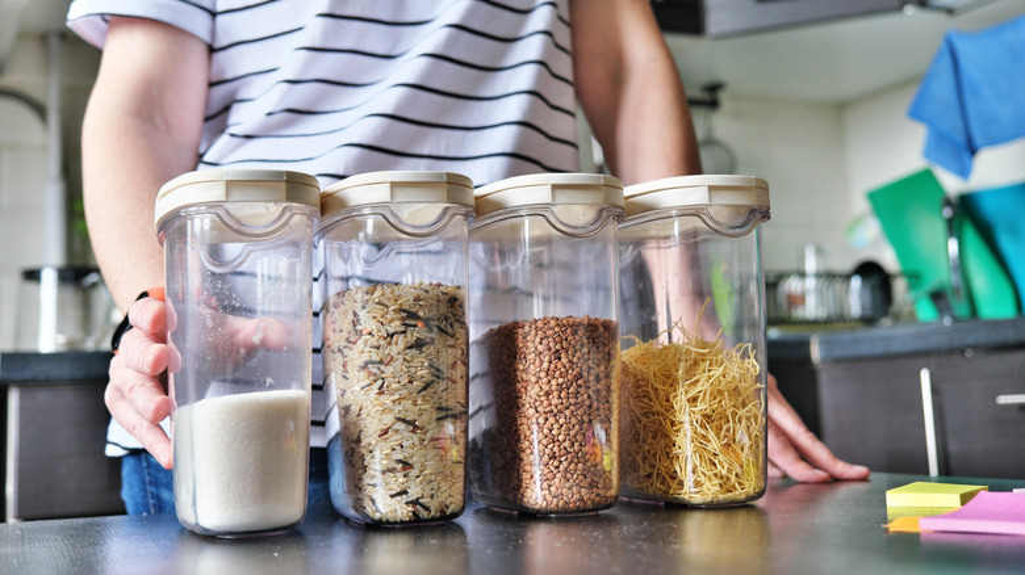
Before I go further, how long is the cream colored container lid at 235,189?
approx. 10.0 cm
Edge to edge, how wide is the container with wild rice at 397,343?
approx. 9.0 cm
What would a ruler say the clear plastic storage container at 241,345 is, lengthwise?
approx. 22.5 cm
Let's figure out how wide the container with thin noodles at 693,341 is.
approx. 9.9 cm
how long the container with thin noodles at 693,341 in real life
approx. 23.0 cm
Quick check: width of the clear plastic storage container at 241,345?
approx. 8.8 cm
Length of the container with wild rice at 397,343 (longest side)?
approx. 22.4 cm
